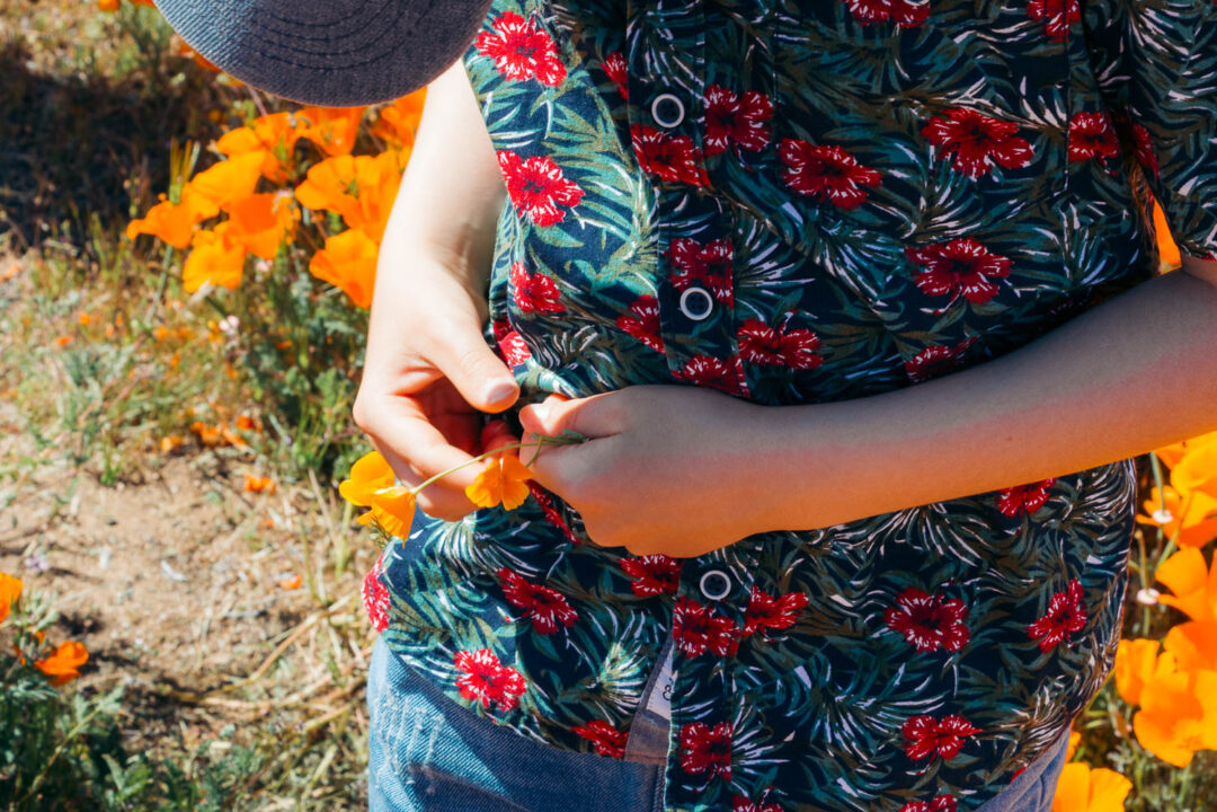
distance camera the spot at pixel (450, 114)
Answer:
1.051 meters
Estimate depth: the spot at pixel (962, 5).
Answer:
0.818 meters
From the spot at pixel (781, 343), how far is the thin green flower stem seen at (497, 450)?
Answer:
0.168 meters
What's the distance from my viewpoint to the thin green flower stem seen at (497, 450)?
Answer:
0.945 meters
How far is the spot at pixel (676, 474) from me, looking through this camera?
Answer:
0.886 meters
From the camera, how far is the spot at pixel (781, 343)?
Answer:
0.896 meters
